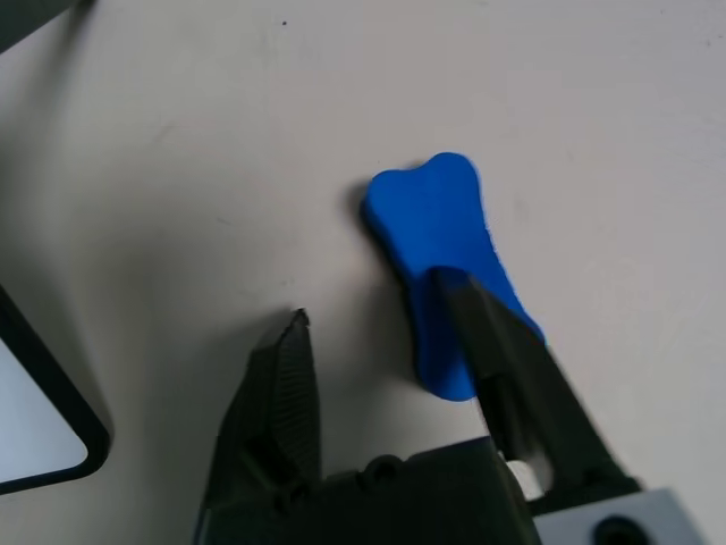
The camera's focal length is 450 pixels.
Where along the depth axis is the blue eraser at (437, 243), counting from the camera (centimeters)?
16.0 centimeters from the camera.

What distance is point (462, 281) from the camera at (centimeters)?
Roughly 11.8 centimeters.

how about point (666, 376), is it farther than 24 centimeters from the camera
nope

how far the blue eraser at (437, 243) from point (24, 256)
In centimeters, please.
approx 14.9 centimeters

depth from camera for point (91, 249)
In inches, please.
6.4 inches, roughly.

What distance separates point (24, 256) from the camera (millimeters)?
Approximately 160 millimeters.

